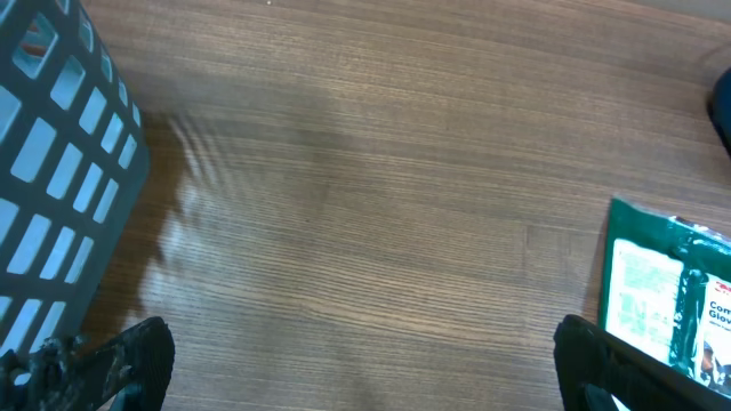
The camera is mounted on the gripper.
real distance point (56, 64) to point (360, 134): 20.0cm
point (360, 45) depth value: 34.3cm
point (323, 196) depth: 29.0cm
line length point (705, 186) to point (323, 196): 34.4cm
depth diff point (705, 186) - point (56, 64): 17.6cm
point (360, 134) camera distance: 31.2cm
camera range to point (185, 360): 24.3cm
